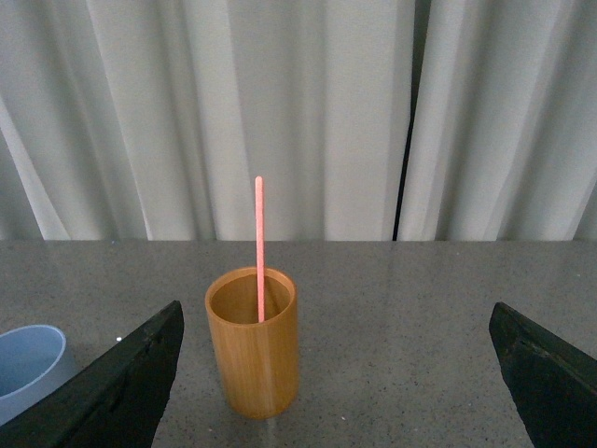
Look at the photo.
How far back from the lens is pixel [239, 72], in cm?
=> 49.6 centimetres
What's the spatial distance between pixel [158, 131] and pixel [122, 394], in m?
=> 0.545 metres
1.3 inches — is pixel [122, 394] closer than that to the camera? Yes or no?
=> no
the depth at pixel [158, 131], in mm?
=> 555 millimetres
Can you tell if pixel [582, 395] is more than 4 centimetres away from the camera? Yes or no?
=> yes
